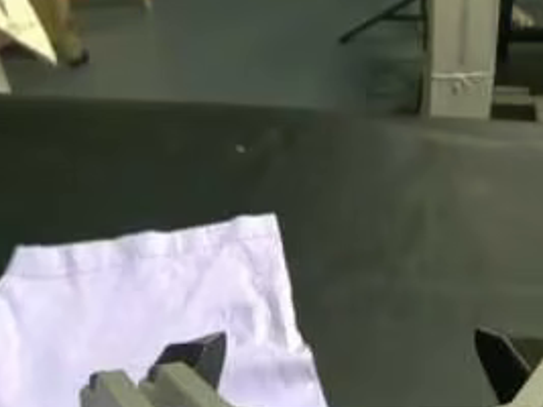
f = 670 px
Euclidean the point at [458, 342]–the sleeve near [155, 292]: 16 centimetres
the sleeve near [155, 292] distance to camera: 37 centimetres
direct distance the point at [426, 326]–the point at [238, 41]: 219 centimetres
